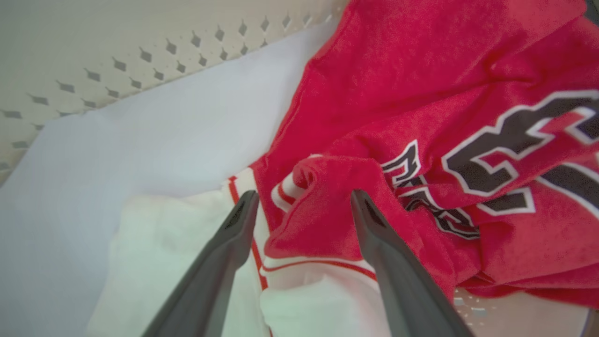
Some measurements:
camera depth of point <86, 18>: 93mm
point <91, 13> depth value: 93mm
range point <86, 18> to point <91, 13>: 3mm
